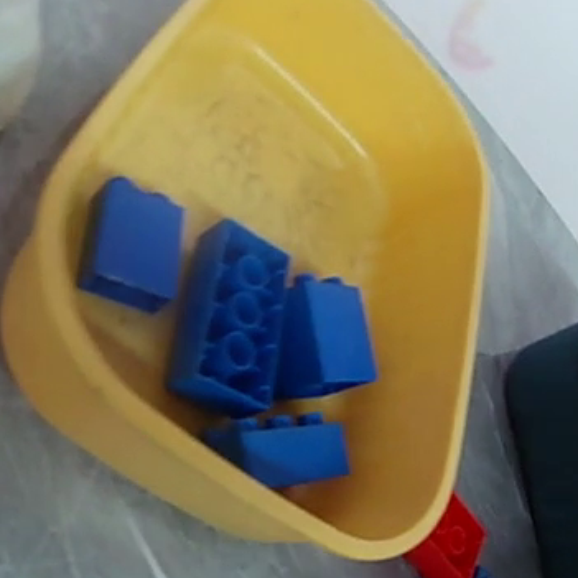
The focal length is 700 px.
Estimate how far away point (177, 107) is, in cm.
27.8
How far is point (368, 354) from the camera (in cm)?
26.9
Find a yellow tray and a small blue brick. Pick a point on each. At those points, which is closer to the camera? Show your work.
Yellow tray: pixel (279, 107), depth ≈ 32.5 cm
Small blue brick: pixel (134, 242), depth ≈ 22.7 cm
Depths: 22.7 < 32.5
Closer to the camera: small blue brick
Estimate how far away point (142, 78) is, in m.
0.183
